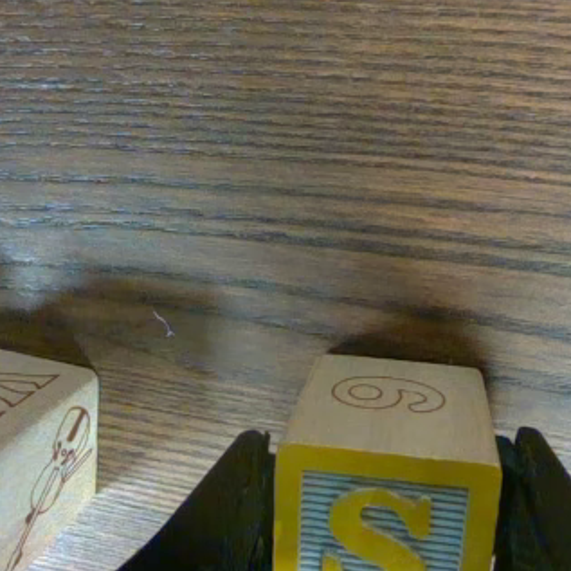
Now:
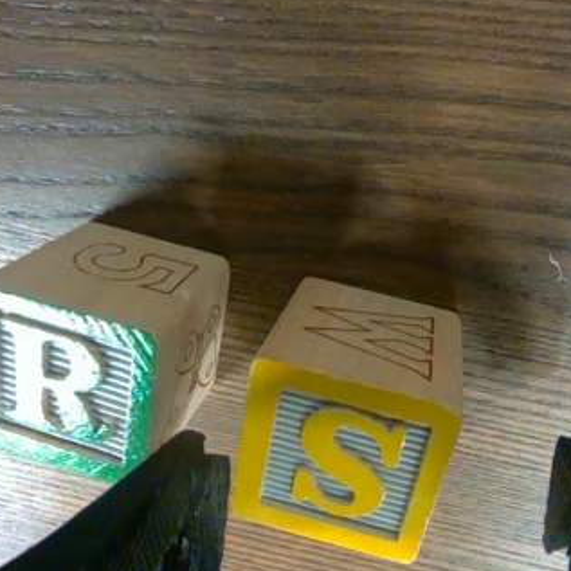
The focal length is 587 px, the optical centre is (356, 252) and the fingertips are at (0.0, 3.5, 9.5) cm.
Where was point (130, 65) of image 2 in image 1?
out of view
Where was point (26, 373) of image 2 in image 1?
out of view
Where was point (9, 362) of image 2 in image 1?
out of view
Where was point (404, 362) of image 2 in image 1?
out of view
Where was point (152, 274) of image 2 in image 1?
out of view
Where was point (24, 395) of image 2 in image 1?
out of view
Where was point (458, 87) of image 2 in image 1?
[49, 168]
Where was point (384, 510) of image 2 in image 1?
out of view
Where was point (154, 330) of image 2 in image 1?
out of view
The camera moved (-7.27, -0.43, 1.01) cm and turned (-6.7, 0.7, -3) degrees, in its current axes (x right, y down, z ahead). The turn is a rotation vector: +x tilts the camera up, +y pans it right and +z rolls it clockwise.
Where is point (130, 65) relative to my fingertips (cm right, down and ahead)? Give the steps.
Same point in image 1: out of view, so can't triangulate
Depth by eye ≈ 10.0 cm
Right of the camera = (x - centre x) * depth / focal length = (130 - 356) * 10.0 / 587 = -3.9 cm
Down from the camera = (y - centre y) * depth / focal length = (65 - 252) * 10.0 / 587 = -3.2 cm
From the fingertips = (right, down, depth) - fingertips = (-3.9, -3.2, 10.0) - (0.0, 3.5, 9.5) = (-3.9, -6.7, 0.5) cm
Is that point where the fingertips would close? no
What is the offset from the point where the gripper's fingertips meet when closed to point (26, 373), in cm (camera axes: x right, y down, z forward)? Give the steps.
Same point in image 1: out of view, so can't triangulate
Depth by eye ≈ 8.9 cm
Right of the camera = (x - centre x) * depth / focal length = (26 - 356) * 8.9 / 587 = -5.0 cm
Down from the camera = (y - centre y) * depth / focal length = (373 - 252) * 8.9 / 587 = 1.8 cm
From the fingertips = (right, down, depth) - fingertips = (-5.0, 1.8, 8.9) - (0.0, 3.5, 9.5) = (-5.0, -1.7, -0.6) cm
Is that point where the fingertips would close? no
